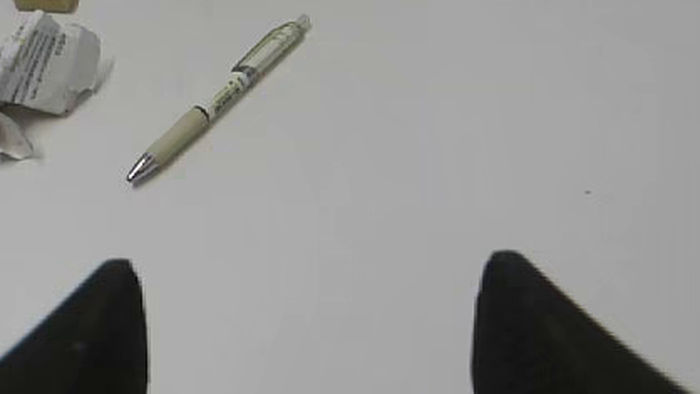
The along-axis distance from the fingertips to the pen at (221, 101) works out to 30.4 centimeters.
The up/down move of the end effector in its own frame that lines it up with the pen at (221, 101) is 8.2 centimeters down.
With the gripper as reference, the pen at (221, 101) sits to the left.
